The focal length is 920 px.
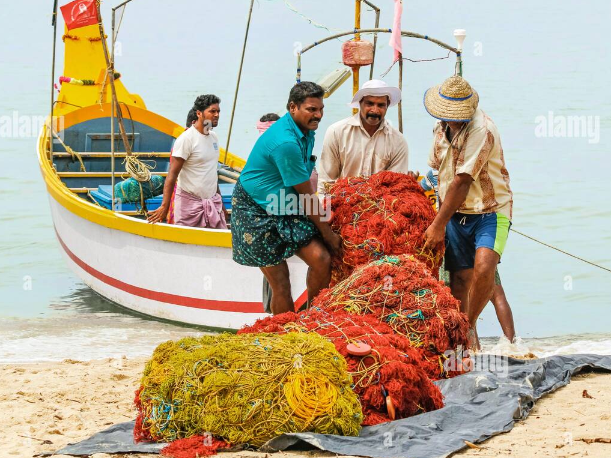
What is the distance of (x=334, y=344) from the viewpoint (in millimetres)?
5147

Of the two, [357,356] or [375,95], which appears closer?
[357,356]

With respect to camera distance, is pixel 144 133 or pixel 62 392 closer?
pixel 62 392

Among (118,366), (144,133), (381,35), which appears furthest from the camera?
(381,35)

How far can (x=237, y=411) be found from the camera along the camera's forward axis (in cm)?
469

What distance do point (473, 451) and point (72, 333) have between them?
6.70 metres

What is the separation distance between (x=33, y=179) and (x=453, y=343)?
1890cm

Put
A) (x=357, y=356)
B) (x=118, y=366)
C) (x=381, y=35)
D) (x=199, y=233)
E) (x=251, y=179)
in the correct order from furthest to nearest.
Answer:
1. (x=381, y=35)
2. (x=199, y=233)
3. (x=118, y=366)
4. (x=251, y=179)
5. (x=357, y=356)

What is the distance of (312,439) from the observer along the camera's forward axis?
4566mm

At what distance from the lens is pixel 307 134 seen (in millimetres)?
6058

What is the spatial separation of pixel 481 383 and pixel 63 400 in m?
2.95

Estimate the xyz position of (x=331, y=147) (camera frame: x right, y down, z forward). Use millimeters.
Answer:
(188, -576, 6528)

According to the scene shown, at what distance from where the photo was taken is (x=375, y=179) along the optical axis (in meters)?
6.27

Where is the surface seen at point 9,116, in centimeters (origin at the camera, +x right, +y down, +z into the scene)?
(-965, -366, 2985)

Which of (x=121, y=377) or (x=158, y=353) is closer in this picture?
(x=158, y=353)

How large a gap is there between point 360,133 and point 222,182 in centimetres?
514

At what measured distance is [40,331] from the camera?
10.6 metres

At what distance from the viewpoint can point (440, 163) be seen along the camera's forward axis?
20.6 ft

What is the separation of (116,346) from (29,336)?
1389mm

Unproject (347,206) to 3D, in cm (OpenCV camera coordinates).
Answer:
(28, -15, 619)

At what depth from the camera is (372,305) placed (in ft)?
18.4

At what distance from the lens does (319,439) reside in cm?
460

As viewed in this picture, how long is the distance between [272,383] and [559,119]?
2482 cm
